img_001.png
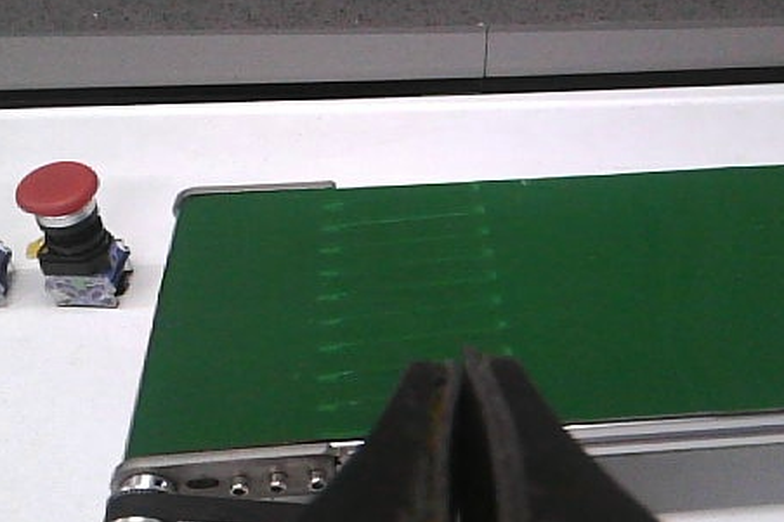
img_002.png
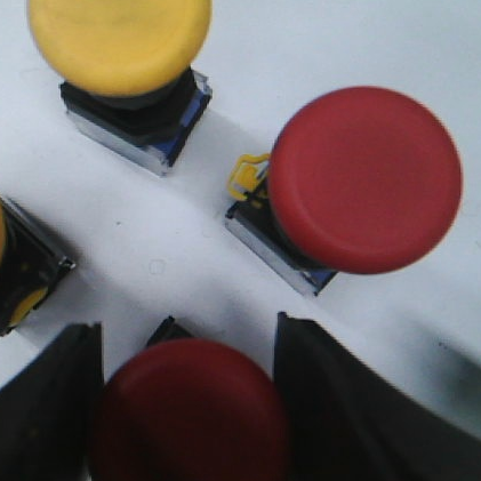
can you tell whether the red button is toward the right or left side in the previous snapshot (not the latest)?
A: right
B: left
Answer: B
